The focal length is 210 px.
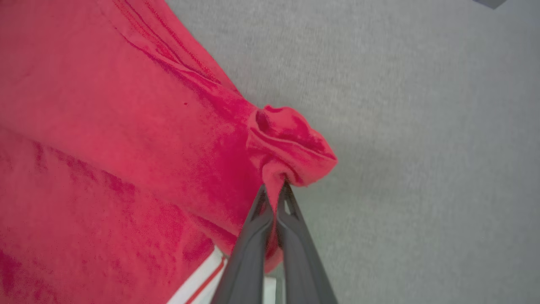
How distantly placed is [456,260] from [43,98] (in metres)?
0.395

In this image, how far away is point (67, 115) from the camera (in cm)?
16.3

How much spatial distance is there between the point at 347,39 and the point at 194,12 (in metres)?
0.148

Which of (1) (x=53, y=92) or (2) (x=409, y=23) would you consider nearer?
(1) (x=53, y=92)

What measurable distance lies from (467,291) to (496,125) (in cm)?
17.2

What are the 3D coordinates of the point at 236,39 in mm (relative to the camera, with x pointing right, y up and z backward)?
(-31, 102, -192)

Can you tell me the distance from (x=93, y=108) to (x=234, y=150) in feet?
0.394

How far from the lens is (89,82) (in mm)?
168

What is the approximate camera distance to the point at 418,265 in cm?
18.8

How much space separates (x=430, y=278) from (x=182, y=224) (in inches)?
9.06

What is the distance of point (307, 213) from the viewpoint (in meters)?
0.180

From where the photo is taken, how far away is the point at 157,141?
0.552 ft

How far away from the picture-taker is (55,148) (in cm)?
16.3

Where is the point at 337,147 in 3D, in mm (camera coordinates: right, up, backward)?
(61, 3, -188)

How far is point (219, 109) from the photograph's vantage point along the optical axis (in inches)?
6.77

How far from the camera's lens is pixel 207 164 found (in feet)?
0.557

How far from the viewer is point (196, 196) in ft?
0.542

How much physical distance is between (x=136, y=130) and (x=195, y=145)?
1.91 inches

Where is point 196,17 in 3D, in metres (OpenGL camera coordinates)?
(-0.068, 0.123, -0.192)
